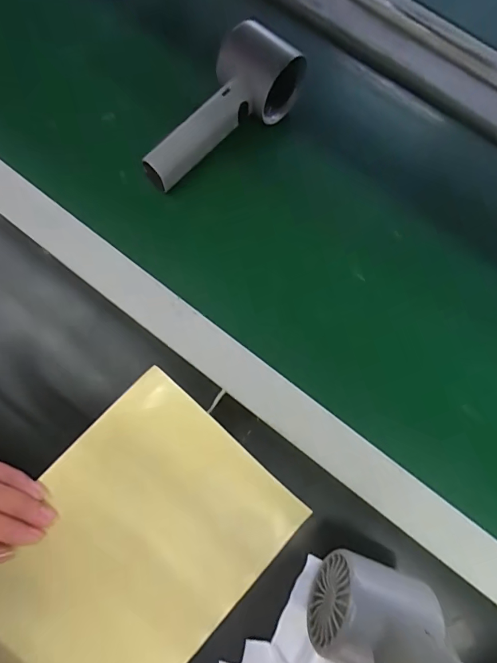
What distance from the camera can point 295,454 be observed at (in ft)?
0.954

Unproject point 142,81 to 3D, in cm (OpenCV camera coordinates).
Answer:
(-15.5, -36.7, 60.6)

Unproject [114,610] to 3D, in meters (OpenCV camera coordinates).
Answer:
(-0.086, 0.180, 0.268)

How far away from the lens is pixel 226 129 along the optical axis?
34.5 cm

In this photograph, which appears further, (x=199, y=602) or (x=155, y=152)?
(x=155, y=152)

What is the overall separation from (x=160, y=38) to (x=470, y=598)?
2.118 feet

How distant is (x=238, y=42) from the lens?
0.328 m

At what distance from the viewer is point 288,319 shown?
606mm

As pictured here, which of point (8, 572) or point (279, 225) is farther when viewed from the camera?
point (279, 225)

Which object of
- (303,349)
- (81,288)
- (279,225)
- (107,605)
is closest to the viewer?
(107,605)

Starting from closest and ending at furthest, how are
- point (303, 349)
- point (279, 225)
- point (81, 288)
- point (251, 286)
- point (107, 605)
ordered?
point (107, 605)
point (81, 288)
point (279, 225)
point (251, 286)
point (303, 349)

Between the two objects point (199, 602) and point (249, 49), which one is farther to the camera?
point (249, 49)

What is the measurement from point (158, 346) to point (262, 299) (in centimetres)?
28.6

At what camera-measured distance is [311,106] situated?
37.5cm

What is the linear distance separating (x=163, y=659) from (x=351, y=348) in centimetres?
48.1

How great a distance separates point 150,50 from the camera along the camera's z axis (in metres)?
0.530

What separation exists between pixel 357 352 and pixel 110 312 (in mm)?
443

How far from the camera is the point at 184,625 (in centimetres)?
26.6

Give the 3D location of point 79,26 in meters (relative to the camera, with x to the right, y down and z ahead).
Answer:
(-0.194, -0.350, 0.476)

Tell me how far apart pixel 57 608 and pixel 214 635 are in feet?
0.335

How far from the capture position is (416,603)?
23.8cm

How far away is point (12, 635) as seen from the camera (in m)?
0.259

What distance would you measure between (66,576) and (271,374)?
0.624 feet
